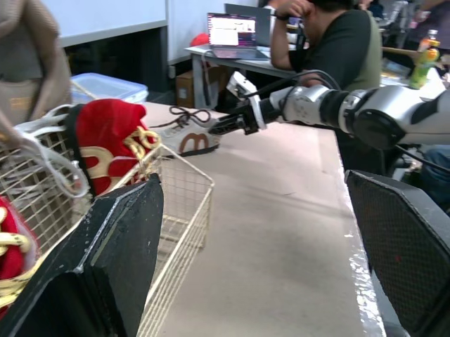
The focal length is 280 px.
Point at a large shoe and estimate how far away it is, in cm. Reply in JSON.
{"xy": [108, 137], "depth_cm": 24.8}
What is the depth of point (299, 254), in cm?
37.0
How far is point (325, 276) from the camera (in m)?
0.344
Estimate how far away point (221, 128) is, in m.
0.530
